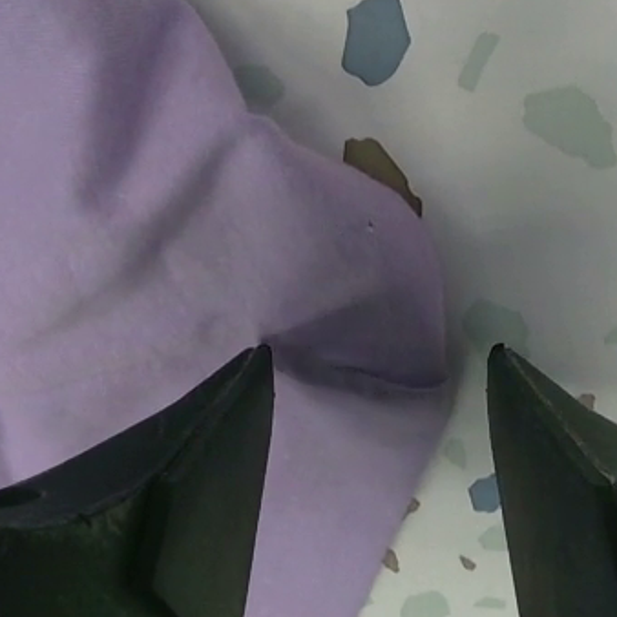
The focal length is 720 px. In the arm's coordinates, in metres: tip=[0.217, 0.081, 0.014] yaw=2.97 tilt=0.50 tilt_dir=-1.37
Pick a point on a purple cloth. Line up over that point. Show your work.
Purple cloth: at (48, 221)
Going straight down, the gripper lands at: (378, 365)
Gap right in the picture ≈ -0.066 m
Gap up in the picture ≈ 0.029 m
Picture right, in the arm's axes = (cos(yaw), sin(yaw)) = (cos(2.97), sin(2.97)) = (-0.985, 0.171)
Picture up, in the arm's axes = (-sin(yaw), cos(yaw)) = (-0.171, -0.985)
Move = gap right × picture right + gap up × picture up = -0.066 × (-0.985, 0.171) + 0.029 × (-0.171, -0.985) = (0.060, -0.040) m
Goal = tip + move = (0.217, 0.081) + (0.060, -0.040) = (0.277, 0.041) m
Distance to move = √(0.060² + (-0.040)²) = 0.072 m
Lined up before moving (within 0.02 m)? 0.072 ≥ 0.02, so no
